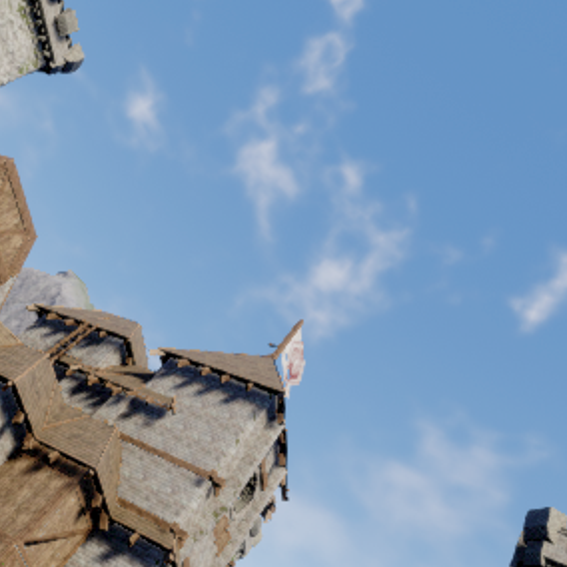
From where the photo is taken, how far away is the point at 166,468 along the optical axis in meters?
26.2

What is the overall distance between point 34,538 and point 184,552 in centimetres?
624

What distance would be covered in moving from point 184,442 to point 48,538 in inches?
300

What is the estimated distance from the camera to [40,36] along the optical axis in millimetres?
43661

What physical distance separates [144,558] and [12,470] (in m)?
5.89

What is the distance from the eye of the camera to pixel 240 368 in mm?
31756

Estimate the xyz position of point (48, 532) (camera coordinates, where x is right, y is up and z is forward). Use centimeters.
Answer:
(-829, -878, 2107)

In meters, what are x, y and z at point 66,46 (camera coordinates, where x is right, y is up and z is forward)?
(-16.17, 17.32, 45.93)

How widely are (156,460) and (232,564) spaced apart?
22.0ft

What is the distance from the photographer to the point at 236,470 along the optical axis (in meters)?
27.5

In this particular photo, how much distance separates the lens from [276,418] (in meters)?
30.0

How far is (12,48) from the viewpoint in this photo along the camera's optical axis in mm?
42107

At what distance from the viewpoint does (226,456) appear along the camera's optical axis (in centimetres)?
2679

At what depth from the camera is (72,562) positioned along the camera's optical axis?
22549 millimetres

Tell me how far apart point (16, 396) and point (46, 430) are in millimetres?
2968

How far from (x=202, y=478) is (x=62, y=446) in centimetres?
604

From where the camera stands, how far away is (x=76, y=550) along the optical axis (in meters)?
22.7

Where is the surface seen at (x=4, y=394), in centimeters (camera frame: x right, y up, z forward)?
(-1014, -405, 2169)
